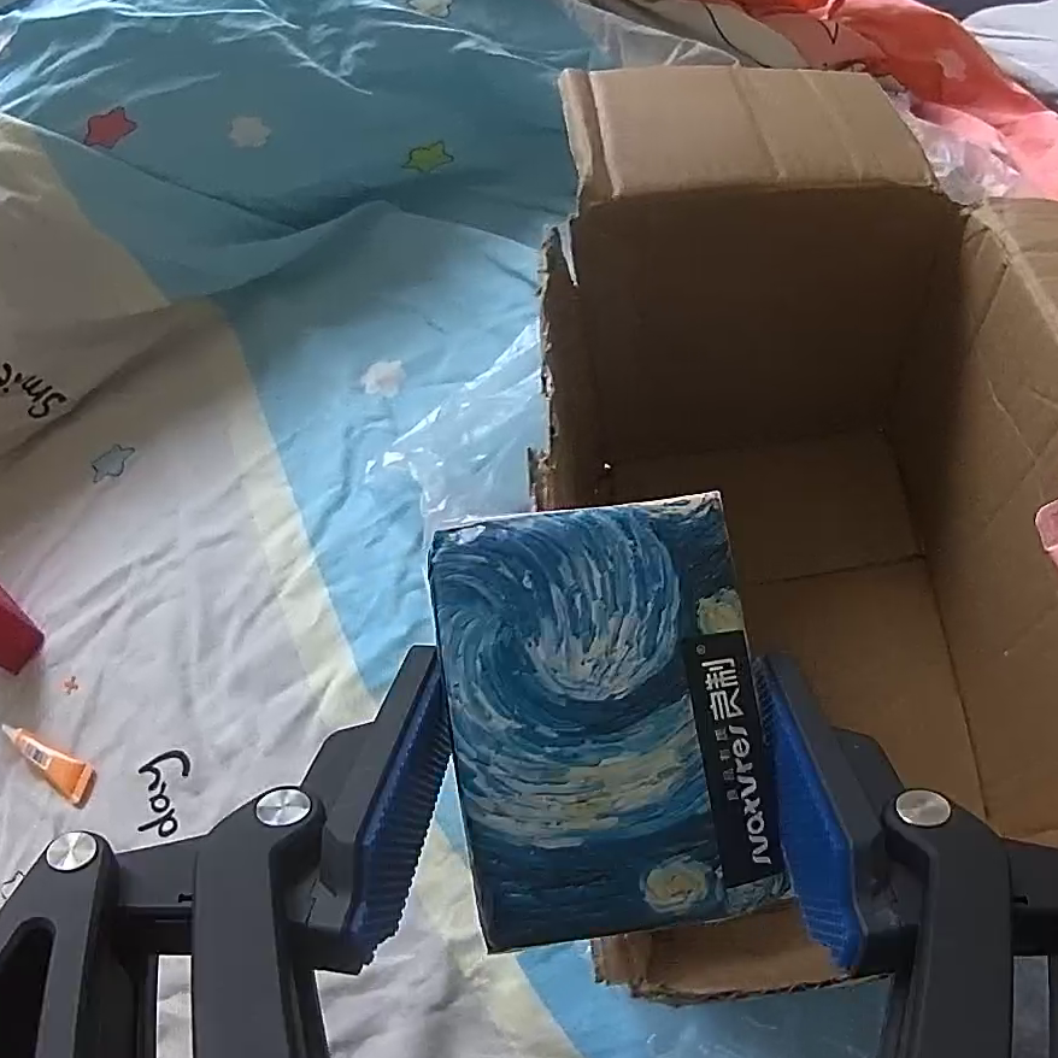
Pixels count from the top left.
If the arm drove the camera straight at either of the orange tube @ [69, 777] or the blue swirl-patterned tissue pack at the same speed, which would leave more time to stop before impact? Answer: The orange tube
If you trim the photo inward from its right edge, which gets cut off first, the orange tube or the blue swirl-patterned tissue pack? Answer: The blue swirl-patterned tissue pack
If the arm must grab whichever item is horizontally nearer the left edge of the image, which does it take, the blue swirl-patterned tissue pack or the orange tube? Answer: The orange tube
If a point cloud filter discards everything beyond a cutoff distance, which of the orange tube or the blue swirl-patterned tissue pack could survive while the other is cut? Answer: The blue swirl-patterned tissue pack
